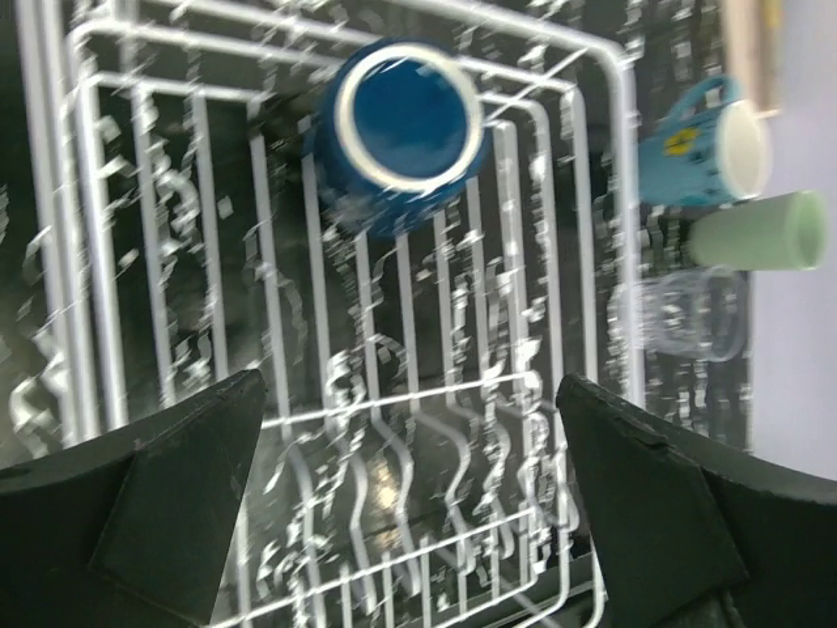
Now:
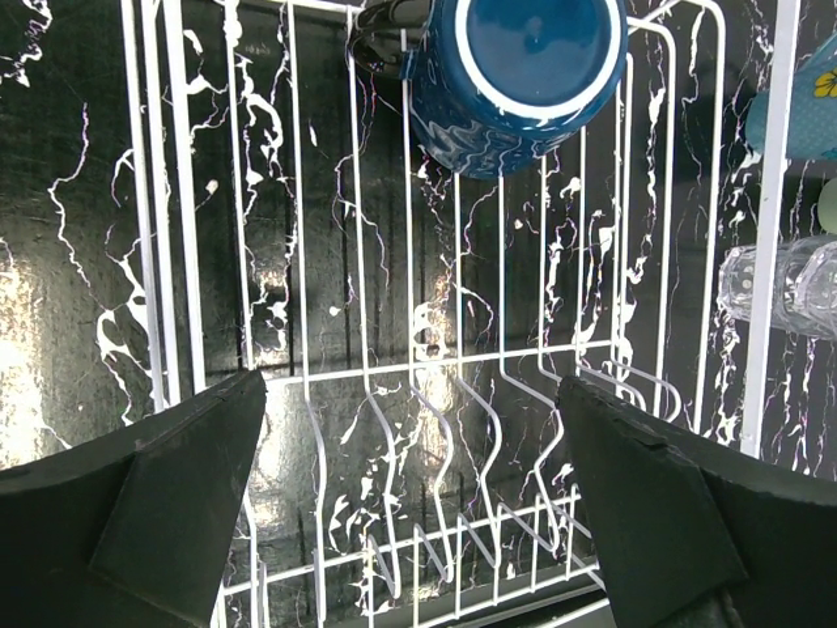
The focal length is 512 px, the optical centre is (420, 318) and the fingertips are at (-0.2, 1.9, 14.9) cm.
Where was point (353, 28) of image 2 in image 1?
[255, 115]
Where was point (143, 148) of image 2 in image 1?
[55, 228]
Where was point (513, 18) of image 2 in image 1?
[390, 108]
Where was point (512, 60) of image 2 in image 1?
[392, 143]
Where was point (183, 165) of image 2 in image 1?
[99, 240]
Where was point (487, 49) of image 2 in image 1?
[370, 133]
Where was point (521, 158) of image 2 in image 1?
[413, 221]
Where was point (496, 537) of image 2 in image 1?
[425, 569]
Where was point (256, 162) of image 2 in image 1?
[172, 233]
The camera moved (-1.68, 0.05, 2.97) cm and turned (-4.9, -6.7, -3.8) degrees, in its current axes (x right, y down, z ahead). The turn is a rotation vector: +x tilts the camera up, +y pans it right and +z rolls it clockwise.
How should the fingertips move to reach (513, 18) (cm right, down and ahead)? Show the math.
Same point in image 1: (390, 108)
Lens distortion: small
With the camera's turn undone = (390, 108) rotated by (4.9, 6.7, 3.8) degrees = (466, 55)
Parallax in x = 466 - 513 = -47 px
Pixels from centre = 466 - 420 = 46 px
Depth = (focal length × move right - pixels from centre × move ahead) / parallax = (512 × (-1.68) - 46 × 2.97) / (-47) = (-860.16 - 136.62) / (-47) = -996.78 / (-47) = 21.2 cm
Right of the camera ≈ 3.9 cm
Down from the camera ≈ -12.6 cm
Offset = (right, down, depth) - fingertips = (3.9, -12.6, 21.2) - (-0.2, 1.9, 14.9) = (4.1, -14.5, 6.3) cm
Would the fingertips close on that exact spot? no
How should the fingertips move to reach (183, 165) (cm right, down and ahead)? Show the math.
Same point in image 1: (99, 240)
Lens distortion: small
With the camera's turn undone = (99, 240) rotated by (4.9, 6.7, 3.8) degrees = (179, 182)
Parallax in y = 182 - 165 = 17 px
Pixels from centre = 182 - 318 = -136 px
Depth = (focal length × move down - pixels from centre × move ahead) / parallax = (512 × 0.05 - (-136) × 2.97) / 17 = (25.6 - (-403.92)) / 17 = 429.52 / 17 = 25.3 cm
Right of the camera ≈ -11.8 cm
Down from the camera ≈ -7.7 cm
Offset = (right, down, depth) - fingertips = (-11.8, -7.7, 25.3) - (-0.2, 1.9, 14.9) = (-11.6, -9.6, 10.4) cm
Would the fingertips close on that exact spot? no
